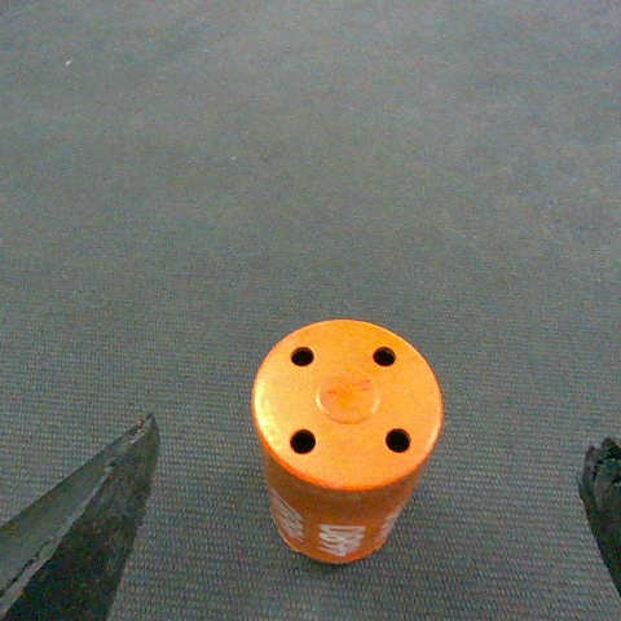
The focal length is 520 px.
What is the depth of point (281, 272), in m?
0.254
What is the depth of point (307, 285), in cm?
24.9
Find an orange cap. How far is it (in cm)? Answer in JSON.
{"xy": [347, 410], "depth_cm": 11.8}
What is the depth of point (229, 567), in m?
0.171
